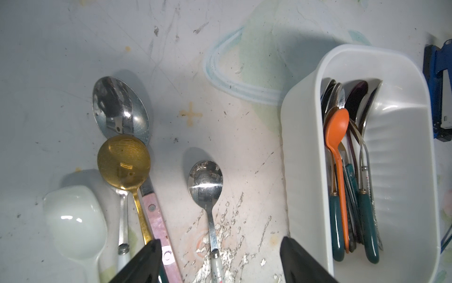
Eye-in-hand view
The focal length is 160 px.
the silver spoon at (x=206, y=176) horizontal side vs hand: left
depth of the white ceramic spoon at (x=73, y=211): 0.13 m
forward end effector travel left to the green handle at (x=369, y=232): 0.07 m
end effector lateral offset to the green handle at (x=369, y=232): right: 0.19 m
the white ceramic spoon at (x=73, y=211) lateral position vs fingertips: left: 0.12 m
